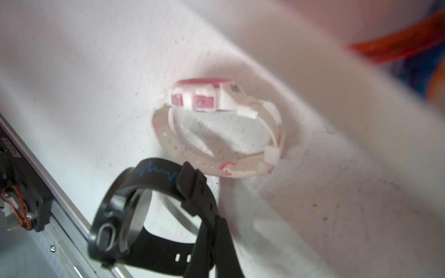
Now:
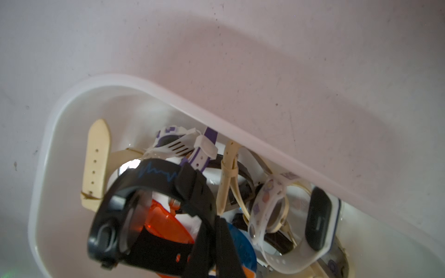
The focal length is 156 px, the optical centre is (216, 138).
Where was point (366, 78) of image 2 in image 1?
out of view
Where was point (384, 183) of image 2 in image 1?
out of view
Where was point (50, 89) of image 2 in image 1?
out of view
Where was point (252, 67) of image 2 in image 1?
out of view
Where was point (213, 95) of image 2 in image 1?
out of view
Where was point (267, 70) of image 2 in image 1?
out of view
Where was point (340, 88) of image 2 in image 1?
out of view
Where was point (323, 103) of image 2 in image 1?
out of view
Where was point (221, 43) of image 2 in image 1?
out of view
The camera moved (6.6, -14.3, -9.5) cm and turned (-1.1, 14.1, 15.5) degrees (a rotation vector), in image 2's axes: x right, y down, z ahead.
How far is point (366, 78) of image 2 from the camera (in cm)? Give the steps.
Match in image 1: out of view, so can't triangulate
Depth ~ 11.8 cm
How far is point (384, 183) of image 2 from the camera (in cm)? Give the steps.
Match in image 1: out of view, so can't triangulate
Depth ~ 13.5 cm
